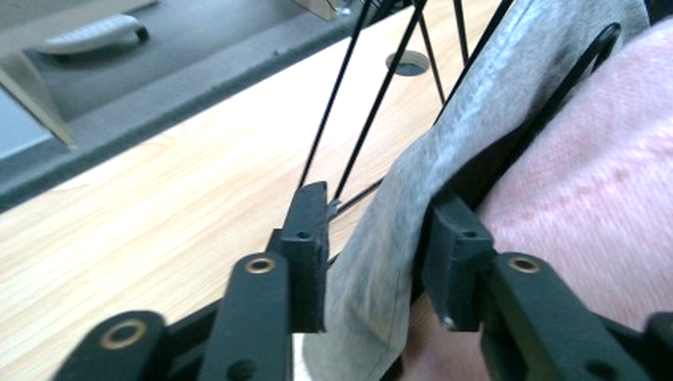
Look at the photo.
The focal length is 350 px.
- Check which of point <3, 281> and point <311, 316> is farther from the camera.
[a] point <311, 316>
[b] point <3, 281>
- [b]
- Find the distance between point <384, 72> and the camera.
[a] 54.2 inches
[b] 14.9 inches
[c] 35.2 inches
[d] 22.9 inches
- [b]
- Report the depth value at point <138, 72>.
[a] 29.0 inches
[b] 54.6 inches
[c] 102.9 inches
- [b]
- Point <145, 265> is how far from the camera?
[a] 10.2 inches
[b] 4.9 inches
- [a]
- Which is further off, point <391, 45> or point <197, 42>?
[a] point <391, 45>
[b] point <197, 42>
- [b]
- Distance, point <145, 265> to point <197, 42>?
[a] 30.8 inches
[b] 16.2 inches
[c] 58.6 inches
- [c]
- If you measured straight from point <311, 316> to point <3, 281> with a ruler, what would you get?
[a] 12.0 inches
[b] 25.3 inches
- [a]
